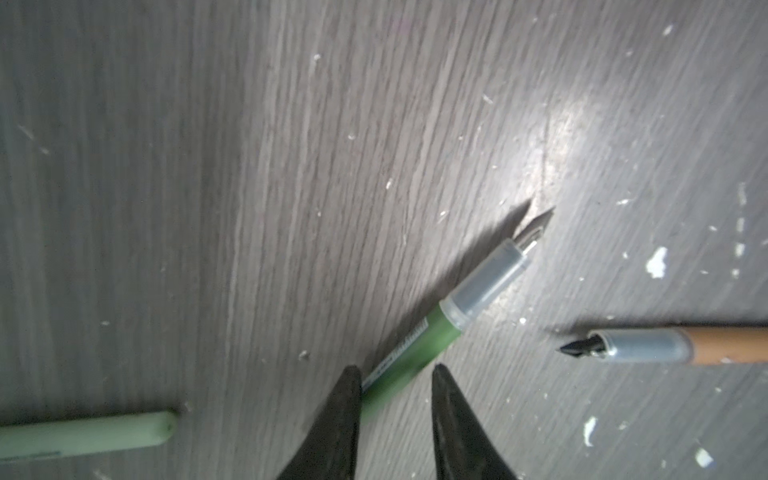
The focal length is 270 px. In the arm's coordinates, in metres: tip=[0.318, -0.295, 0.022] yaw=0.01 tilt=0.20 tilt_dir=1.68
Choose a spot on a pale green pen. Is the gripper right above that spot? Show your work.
Pale green pen: at (457, 311)
Where the gripper would land: (391, 384)
Error right in the image ≈ 0.022 m
Error up in the image ≈ 0.027 m
Image right, in the arm's axes = (cos(yaw), sin(yaw)) = (cos(0.01), sin(0.01)) = (1.000, 0.010)
Image up, in the arm's axes = (-sin(yaw), cos(yaw)) = (-0.010, 1.000)
Move = error right * image right + error up * image up = 0.022 * (1.000, 0.010) + 0.027 * (-0.010, 1.000) = (0.022, 0.027) m
Goal = tip + move = (0.318, -0.295) + (0.022, 0.027) = (0.340, -0.268) m
Length of the move = sqrt(0.022^2 + 0.027^2) = 0.035 m
Lined up (within 0.02 m)? 0.035 >= 0.02, so no
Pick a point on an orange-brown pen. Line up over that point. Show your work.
Orange-brown pen: at (697, 345)
Where the gripper would land: (391, 384)
Error right in the image ≈ 0.106 m
Error up in the image ≈ 0.013 m
Image right, in the arm's axes = (cos(yaw), sin(yaw)) = (cos(0.01), sin(0.01)) = (1.000, 0.010)
Image up, in the arm's axes = (-sin(yaw), cos(yaw)) = (-0.010, 1.000)
Move = error right * image right + error up * image up = 0.106 * (1.000, 0.010) + 0.013 * (-0.010, 1.000) = (0.106, 0.014) m
Goal = tip + move = (0.318, -0.295) + (0.106, 0.014) = (0.424, -0.281) m
Length of the move = sqrt(0.106^2 + 0.014^2) = 0.107 m
Lined up before the move (within 0.02 m)? 0.107 >= 0.02, so no
